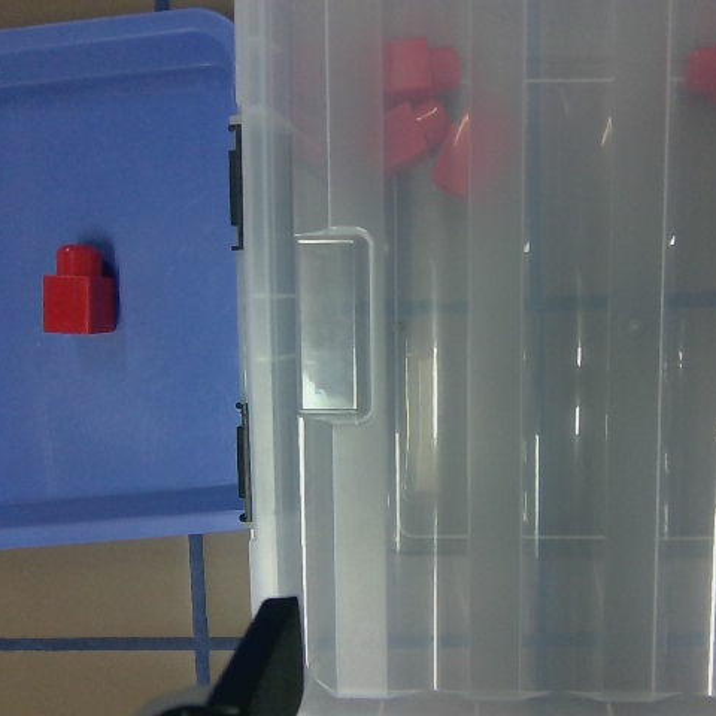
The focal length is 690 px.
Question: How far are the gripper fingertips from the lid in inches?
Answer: 15.8 in

